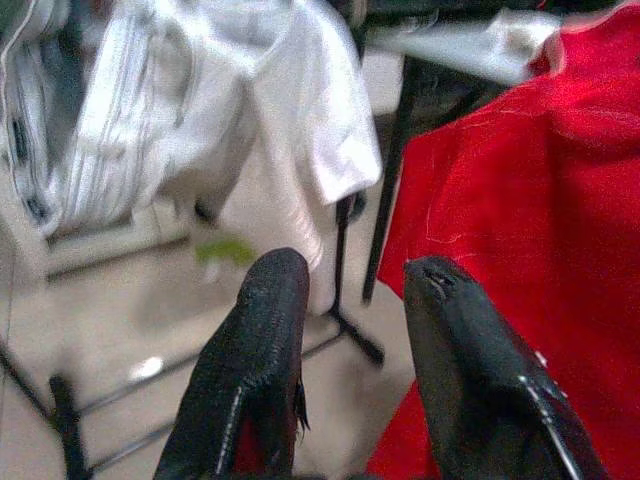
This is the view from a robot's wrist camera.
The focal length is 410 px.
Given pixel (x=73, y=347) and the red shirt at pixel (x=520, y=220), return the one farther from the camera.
Pixel (x=73, y=347) is further away.
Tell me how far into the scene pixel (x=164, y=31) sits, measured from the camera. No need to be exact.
Somewhere near 47cm.
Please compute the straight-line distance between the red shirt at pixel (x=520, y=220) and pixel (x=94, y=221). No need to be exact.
It's about 50cm.
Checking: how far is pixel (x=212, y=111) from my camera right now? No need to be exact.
50cm from the camera.
